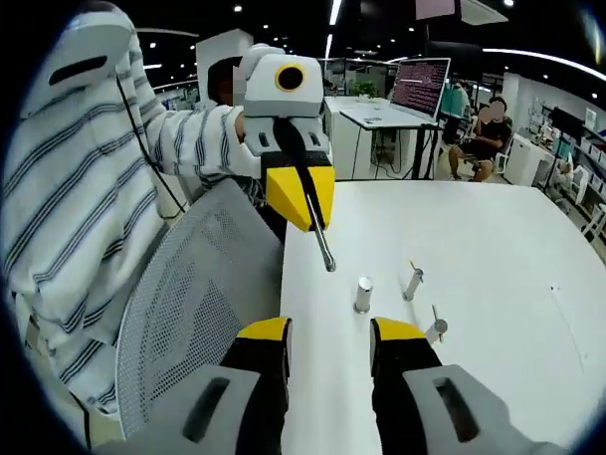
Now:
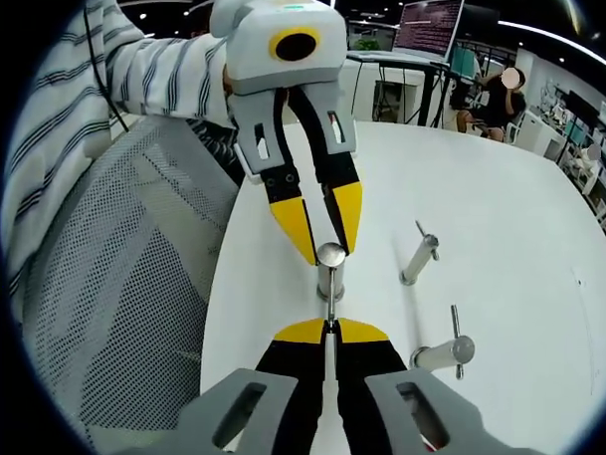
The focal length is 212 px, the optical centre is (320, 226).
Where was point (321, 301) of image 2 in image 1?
[357, 314]
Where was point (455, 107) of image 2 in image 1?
[447, 141]
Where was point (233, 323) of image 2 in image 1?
[298, 332]
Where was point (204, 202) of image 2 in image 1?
[261, 251]
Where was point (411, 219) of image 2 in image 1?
[407, 259]
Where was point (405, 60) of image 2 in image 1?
[400, 125]
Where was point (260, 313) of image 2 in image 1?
[316, 324]
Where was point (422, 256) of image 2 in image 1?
[415, 282]
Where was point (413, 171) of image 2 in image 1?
[408, 223]
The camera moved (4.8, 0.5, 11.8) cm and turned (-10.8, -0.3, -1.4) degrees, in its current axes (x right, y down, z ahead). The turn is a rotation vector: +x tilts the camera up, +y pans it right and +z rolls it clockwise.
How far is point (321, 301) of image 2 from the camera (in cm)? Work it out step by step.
Match in image 1: (357, 314)
Lens distortion: too large to triangulate
Depth ≈ 18.3 cm
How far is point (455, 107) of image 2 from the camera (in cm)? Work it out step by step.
Match in image 1: (447, 141)
Lens distortion: too large to triangulate
Depth ≈ 273.4 cm
